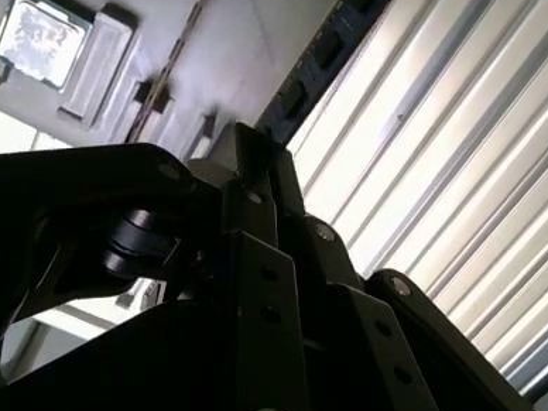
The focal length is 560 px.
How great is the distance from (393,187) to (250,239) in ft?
0.71

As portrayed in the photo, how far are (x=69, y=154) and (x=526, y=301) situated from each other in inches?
12.42

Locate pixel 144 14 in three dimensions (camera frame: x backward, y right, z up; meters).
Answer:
(-0.248, -0.059, 0.087)

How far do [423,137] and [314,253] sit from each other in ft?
0.63

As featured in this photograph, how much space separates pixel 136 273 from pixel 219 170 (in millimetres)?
37

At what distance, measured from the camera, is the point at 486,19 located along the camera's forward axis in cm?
26.1

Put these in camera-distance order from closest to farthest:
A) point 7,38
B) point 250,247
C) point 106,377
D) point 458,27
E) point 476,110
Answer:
point 106,377 → point 250,247 → point 7,38 → point 458,27 → point 476,110

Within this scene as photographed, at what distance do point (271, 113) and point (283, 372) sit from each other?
9.9 centimetres

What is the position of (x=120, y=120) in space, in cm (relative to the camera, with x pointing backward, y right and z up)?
(-26.6, -7.5, 4.1)

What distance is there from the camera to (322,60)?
14.4 cm

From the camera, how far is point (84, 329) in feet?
1.14

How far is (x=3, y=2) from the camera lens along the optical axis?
234 millimetres

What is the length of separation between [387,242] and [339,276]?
216mm

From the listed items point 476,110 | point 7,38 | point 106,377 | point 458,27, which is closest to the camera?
point 106,377

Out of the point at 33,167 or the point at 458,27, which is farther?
the point at 458,27

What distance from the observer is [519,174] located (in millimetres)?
301

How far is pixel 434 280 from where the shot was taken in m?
0.33

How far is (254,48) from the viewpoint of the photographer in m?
0.26

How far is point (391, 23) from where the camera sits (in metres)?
0.26

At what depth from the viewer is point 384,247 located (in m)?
0.32

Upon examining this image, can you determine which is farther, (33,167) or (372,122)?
(372,122)

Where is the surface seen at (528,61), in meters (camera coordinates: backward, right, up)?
(-0.272, 0.122, 0.069)

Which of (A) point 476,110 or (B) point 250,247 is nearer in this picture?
(B) point 250,247
